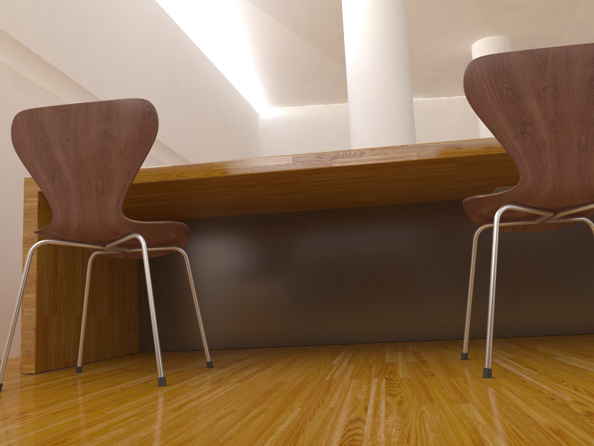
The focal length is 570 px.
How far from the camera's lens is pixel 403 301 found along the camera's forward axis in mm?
2278

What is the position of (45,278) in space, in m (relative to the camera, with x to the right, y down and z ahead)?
(-0.79, 0.18, 1.80)

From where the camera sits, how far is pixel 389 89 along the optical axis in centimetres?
358

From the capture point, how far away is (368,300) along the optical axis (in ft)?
7.55

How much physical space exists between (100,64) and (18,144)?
7.41 feet

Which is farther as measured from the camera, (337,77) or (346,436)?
(337,77)

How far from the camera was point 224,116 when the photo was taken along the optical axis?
6290mm

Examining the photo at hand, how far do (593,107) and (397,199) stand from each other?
3.53 ft

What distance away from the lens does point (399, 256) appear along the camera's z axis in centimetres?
230

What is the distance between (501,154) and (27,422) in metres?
1.32

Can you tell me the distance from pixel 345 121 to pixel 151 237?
22.7ft

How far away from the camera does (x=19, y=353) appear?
255 cm

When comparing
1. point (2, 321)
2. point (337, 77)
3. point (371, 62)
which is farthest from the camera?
point (337, 77)

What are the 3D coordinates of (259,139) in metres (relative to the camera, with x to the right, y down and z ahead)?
(-0.54, -1.20, 8.11)

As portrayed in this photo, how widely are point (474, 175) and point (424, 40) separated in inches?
194

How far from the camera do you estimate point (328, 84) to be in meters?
7.48

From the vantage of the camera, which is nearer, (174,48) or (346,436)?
(346,436)

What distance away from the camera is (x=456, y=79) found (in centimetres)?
736

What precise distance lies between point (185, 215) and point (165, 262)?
0.25 metres

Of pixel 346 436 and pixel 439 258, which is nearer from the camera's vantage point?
pixel 346 436

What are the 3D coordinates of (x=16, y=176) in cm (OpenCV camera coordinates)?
(-128, -21, 262)

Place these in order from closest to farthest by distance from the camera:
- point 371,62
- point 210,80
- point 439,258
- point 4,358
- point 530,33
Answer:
point 4,358
point 439,258
point 371,62
point 210,80
point 530,33

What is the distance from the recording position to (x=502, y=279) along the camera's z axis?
2.23m
